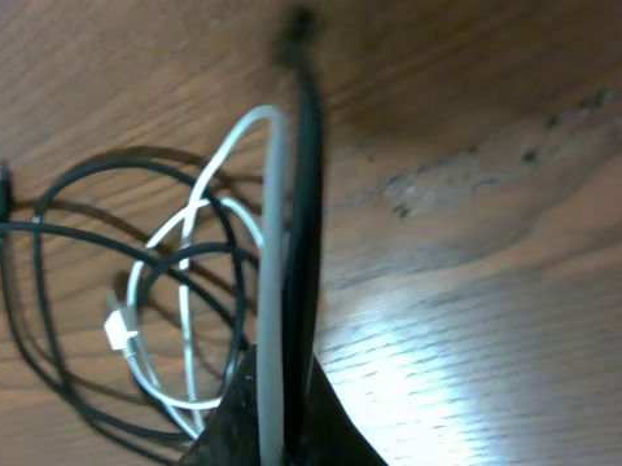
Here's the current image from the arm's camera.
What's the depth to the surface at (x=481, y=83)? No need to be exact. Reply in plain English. It's roughly 15 cm from the lens.
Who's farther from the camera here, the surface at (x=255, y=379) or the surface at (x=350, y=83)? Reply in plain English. Farther: the surface at (x=350, y=83)
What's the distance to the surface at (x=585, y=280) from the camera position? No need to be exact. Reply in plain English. The camera is 15 cm from the surface at (x=585, y=280).
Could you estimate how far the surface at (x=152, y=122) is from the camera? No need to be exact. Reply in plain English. I'd say 18 cm.
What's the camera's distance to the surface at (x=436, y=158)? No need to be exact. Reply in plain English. Roughly 16 cm.
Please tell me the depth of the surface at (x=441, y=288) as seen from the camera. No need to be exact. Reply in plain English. It's 17 cm away.
